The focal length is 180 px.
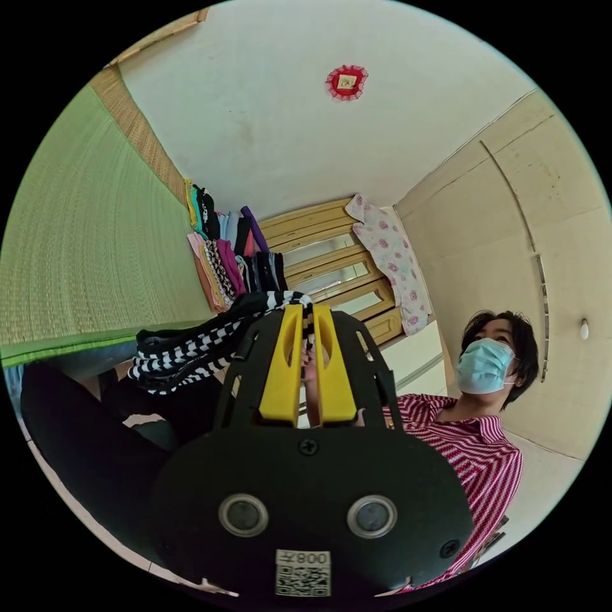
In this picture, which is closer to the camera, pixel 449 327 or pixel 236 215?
pixel 236 215

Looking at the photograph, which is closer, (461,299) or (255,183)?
(255,183)

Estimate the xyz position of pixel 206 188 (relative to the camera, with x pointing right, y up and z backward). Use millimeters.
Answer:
(-847, 1011, -1119)

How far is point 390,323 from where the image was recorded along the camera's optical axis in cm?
215.0

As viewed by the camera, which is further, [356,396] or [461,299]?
[461,299]

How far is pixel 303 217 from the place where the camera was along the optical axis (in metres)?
2.046

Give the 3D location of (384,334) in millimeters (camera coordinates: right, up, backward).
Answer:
(981, -299, -2175)

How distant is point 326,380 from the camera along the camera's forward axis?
75mm

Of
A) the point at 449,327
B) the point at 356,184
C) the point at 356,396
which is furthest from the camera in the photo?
the point at 449,327

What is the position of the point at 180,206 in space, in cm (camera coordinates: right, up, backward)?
(-80.0, 65.0, -81.9)

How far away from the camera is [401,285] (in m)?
2.008

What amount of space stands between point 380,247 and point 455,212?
139.8cm

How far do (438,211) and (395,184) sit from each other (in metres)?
0.819

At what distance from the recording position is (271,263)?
4.788 feet

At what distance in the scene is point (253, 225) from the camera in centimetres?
157.0

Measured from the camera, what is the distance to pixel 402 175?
1894mm

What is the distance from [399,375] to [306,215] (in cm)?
241.4

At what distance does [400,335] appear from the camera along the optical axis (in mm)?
2209

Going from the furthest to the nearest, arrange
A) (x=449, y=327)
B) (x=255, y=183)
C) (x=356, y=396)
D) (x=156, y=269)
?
(x=449, y=327) → (x=255, y=183) → (x=156, y=269) → (x=356, y=396)

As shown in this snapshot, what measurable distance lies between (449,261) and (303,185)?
8.080ft

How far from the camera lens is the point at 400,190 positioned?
235.9 cm

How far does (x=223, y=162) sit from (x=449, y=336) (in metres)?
3.895

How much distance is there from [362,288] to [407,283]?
0.594 meters
